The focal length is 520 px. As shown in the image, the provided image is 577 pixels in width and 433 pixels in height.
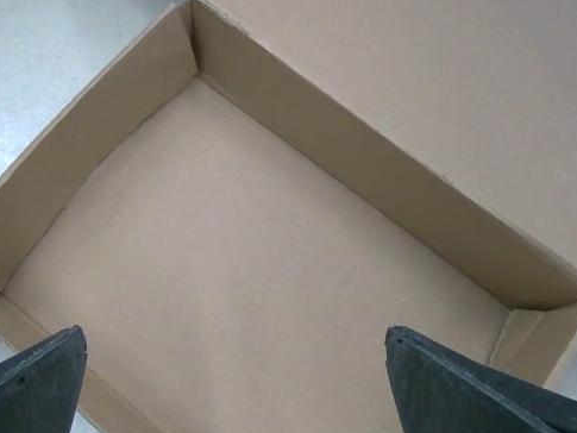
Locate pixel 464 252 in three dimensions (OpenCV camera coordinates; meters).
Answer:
(0.097, 0.020, 0.295)

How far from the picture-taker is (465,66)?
0.29 m

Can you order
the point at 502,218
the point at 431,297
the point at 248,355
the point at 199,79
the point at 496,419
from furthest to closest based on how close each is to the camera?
1. the point at 199,79
2. the point at 431,297
3. the point at 248,355
4. the point at 502,218
5. the point at 496,419

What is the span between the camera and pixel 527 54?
1.032 feet

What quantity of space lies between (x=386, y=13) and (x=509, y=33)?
7.7 cm

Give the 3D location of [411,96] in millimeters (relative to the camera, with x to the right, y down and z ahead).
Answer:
(63, -62, 279)

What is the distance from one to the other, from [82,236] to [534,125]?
26.0 cm

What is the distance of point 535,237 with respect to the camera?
0.866ft

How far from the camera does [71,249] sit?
290mm

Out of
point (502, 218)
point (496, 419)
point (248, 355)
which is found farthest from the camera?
point (248, 355)

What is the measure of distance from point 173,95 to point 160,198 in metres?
0.07

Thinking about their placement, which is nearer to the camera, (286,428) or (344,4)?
(286,428)

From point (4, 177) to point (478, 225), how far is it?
23.6 cm

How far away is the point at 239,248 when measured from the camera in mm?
301

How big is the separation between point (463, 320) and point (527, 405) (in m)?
0.23

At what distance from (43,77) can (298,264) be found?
0.655ft

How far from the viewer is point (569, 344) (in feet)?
0.81

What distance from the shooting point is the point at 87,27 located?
0.33 m

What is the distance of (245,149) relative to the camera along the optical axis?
31.9 cm

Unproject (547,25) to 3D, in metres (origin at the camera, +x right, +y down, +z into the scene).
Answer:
(0.159, -0.118, 0.336)

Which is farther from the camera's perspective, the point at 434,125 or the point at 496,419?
the point at 434,125

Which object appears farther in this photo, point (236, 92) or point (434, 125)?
point (236, 92)

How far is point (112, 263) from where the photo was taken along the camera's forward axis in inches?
11.41
